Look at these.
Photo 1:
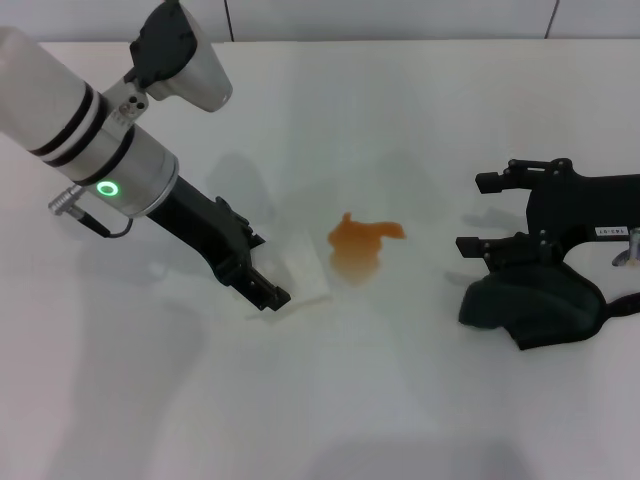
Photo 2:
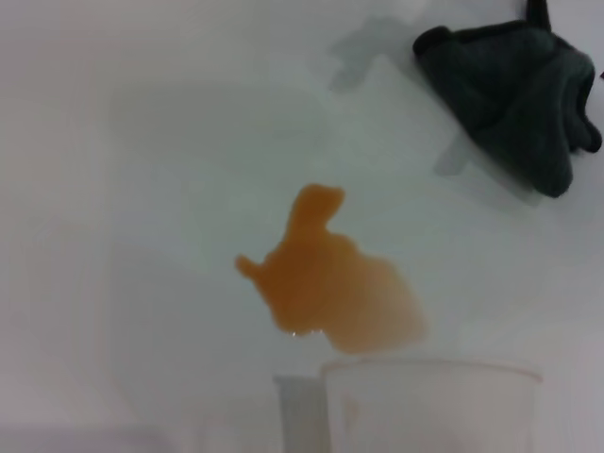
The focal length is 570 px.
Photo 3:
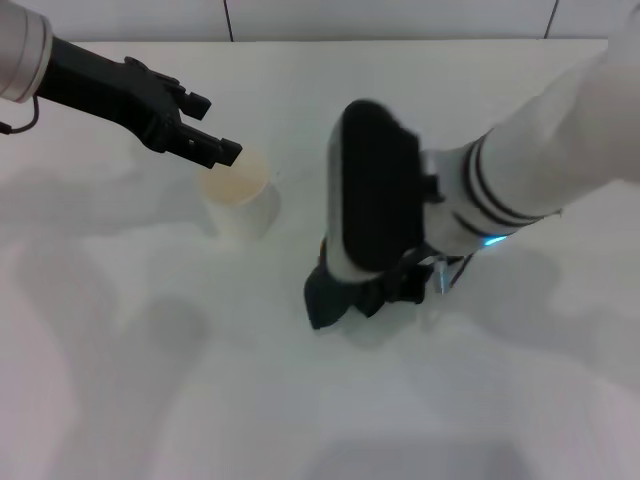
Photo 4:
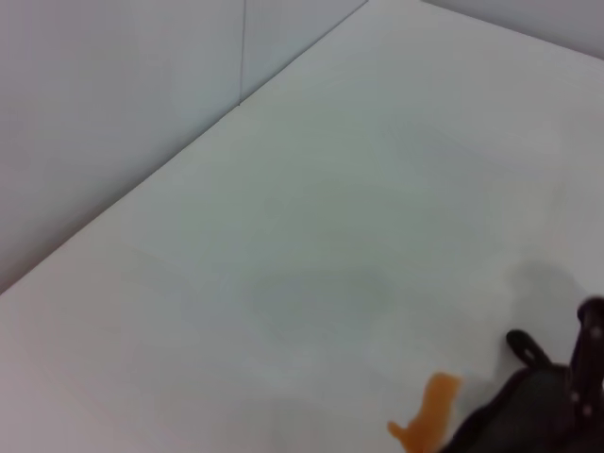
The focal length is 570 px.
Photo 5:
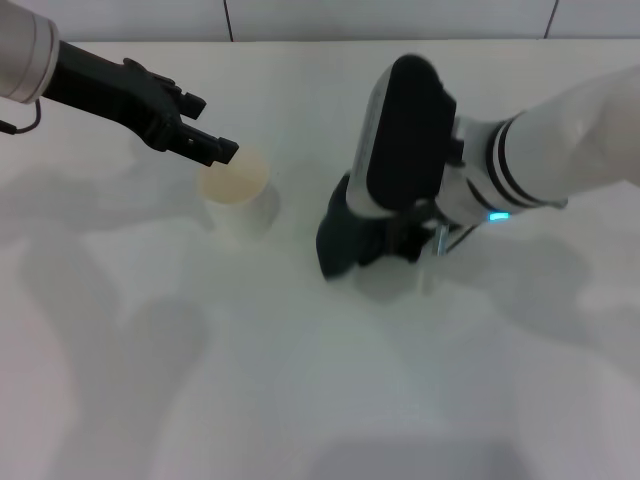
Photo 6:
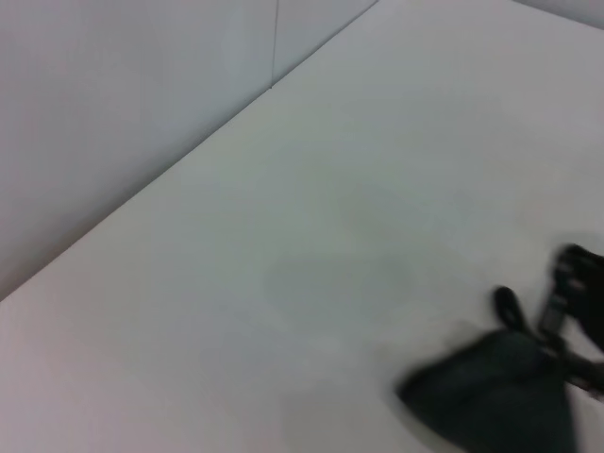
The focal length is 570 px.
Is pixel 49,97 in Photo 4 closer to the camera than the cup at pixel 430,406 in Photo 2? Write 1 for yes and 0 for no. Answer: 0
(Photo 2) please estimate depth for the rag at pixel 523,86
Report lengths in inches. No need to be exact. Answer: 12 in
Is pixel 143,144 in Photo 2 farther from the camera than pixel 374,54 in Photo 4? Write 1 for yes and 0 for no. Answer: 0
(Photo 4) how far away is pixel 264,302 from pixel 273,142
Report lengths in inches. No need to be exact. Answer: 8 in
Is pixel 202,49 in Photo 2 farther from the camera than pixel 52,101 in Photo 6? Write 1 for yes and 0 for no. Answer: 0
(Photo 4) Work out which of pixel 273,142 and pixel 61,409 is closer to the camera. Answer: pixel 61,409
